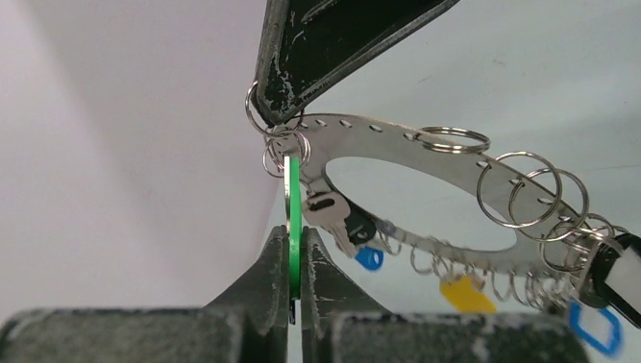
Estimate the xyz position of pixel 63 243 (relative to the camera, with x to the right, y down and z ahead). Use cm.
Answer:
(-36.3, 8.8, 56.5)

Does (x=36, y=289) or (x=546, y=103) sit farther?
(x=36, y=289)

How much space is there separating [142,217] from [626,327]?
608 mm

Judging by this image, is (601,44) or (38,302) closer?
(601,44)

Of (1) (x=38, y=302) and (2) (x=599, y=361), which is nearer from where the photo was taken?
(2) (x=599, y=361)

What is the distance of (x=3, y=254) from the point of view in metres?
0.519

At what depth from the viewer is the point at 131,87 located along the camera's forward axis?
64.8cm

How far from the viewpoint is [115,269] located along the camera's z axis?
0.605 meters

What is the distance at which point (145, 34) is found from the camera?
671mm

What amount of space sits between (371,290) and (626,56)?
376 millimetres

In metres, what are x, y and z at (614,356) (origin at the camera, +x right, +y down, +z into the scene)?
(0.231, 0.138, 0.331)

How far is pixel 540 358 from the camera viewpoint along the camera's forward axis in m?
0.033

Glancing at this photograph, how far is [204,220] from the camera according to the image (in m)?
0.706

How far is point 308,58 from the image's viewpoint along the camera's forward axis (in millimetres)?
149

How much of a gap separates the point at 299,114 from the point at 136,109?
22.34 inches

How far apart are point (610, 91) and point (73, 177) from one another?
67.1 cm

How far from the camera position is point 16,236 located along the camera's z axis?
530 mm

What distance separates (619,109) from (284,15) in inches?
15.72

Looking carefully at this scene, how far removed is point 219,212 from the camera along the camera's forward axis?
72.6 cm

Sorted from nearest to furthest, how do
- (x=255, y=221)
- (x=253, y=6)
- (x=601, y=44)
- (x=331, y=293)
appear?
(x=331, y=293) → (x=601, y=44) → (x=255, y=221) → (x=253, y=6)

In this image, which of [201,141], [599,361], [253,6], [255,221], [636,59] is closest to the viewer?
[599,361]

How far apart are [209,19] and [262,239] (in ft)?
1.376

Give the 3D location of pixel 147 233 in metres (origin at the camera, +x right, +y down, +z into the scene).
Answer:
(-0.274, 0.083, 0.641)
